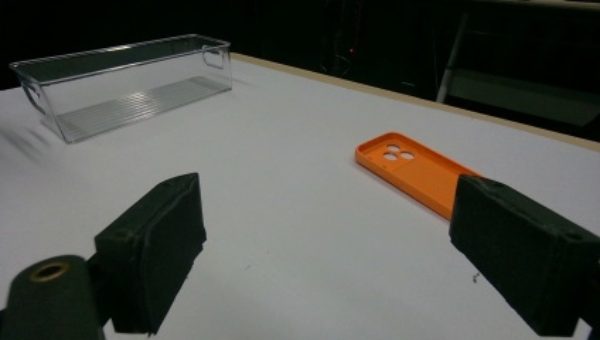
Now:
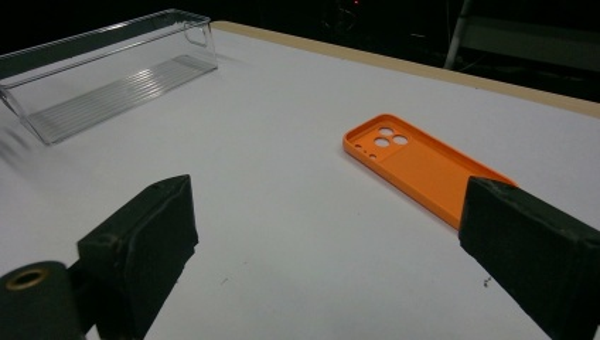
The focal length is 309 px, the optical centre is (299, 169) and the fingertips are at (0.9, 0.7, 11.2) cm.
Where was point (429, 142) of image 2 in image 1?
[434, 157]
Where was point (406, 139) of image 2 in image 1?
[412, 155]
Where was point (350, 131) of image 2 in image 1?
[362, 143]
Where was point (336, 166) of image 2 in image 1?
[347, 174]
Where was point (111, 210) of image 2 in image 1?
[124, 206]
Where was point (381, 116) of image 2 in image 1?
[389, 134]
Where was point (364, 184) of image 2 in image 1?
[376, 190]
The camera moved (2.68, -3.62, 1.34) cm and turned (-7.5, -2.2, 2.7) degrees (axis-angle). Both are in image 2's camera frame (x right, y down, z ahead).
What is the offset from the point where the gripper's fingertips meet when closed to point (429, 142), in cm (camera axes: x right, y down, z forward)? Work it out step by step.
Same point in image 1: (434, 157)
Lens distortion: small
With the camera's turn undone = (434, 157) rotated by (7.5, 2.2, -2.7) degrees = (449, 109)
Parallax in y = 109 - 142 = -33 px
Pixels from centre = 109 - 169 = -60 px
Depth = (focal length * move down - pixels from centre * move ahead) / parallax = (309 * (-3.62) - (-60) * 1.34) / (-33) = (-1118.58 - (-80.4)) / (-33) = -1038.18 / (-33) = 31.5 cm
Right of the camera = (x - centre x) * depth / focal length = (429 - 299) * 31.5 / 309 = 13.3 cm
Down from the camera = (y - centre y) * depth / focal length = (142 - 169) * 31.5 / 309 = -2.8 cm
Offset = (right, down, depth) - fingertips = (13.3, -2.8, 31.5) - (0.9, 0.7, 11.2) = (12.4, -3.5, 20.3) cm
Is that point where the fingertips would close? no
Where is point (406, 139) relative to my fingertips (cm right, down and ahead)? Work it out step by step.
Same point in image 1: (412, 155)
Lens distortion: small
With the camera's turn undone = (412, 155) rotated by (7.5, 2.2, -2.7) degrees = (426, 108)
Parallax in y = 108 - 139 = -31 px
Pixels from centre = 108 - 169 = -61 px
Depth = (focal length * move down - pixels from centre * move ahead) / parallax = (309 * (-3.62) - (-61) * 1.34) / (-31) = (-1118.58 - (-81.74)) / (-31) = -1036.84 / (-31) = 33.4 cm
Right of the camera = (x - centre x) * depth / focal length = (406 - 299) * 33.4 / 309 = 11.6 cm
Down from the camera = (y - centre y) * depth / focal length = (139 - 169) * 33.4 / 309 = -3.2 cm
Offset = (right, down, depth) - fingertips = (11.6, -3.2, 33.4) - (0.9, 0.7, 11.2) = (10.7, -3.9, 22.2) cm
Is that point where the fingertips would close? no
